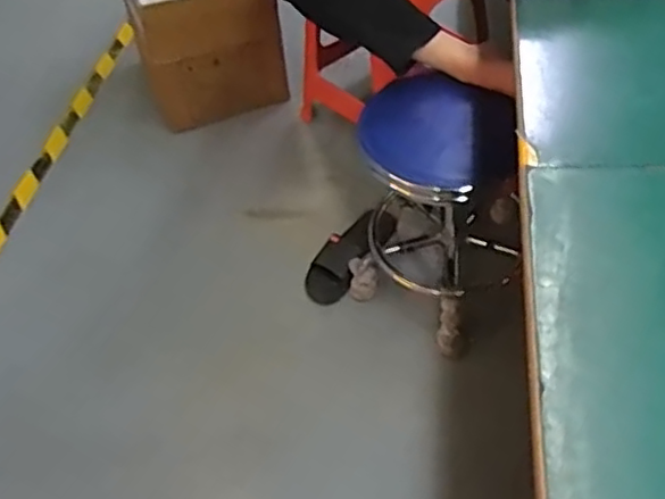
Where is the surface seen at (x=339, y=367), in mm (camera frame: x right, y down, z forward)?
(20, 204, 1360)

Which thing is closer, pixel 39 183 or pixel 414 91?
pixel 414 91

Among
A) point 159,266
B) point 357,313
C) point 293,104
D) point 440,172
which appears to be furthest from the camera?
point 293,104

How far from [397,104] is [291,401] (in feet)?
1.83

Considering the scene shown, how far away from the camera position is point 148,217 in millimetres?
1633

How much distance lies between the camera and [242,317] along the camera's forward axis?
145.0 centimetres

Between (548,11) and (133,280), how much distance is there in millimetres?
1030

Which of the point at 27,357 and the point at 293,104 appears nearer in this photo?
the point at 27,357

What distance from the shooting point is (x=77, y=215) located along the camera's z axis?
161.2 centimetres

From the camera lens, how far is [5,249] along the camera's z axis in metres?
1.56

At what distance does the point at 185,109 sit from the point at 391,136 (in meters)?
0.72

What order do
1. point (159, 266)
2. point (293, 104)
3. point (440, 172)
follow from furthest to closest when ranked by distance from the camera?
1. point (293, 104)
2. point (159, 266)
3. point (440, 172)

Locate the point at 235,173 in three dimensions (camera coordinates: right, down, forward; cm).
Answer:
(-20.7, -17.7, 167.9)

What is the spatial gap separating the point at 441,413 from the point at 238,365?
381 mm

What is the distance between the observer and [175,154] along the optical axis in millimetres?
1727

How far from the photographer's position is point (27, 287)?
1.52 metres

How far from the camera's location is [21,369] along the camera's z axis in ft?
4.65

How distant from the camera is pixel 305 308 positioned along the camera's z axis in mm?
1427

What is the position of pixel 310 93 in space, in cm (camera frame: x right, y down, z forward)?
(-4.9, -37.9, 175.7)

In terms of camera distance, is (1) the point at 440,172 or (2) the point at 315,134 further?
(2) the point at 315,134

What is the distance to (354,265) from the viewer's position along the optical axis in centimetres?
137.8

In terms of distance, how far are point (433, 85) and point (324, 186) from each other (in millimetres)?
458

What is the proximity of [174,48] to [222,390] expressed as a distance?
0.73 m
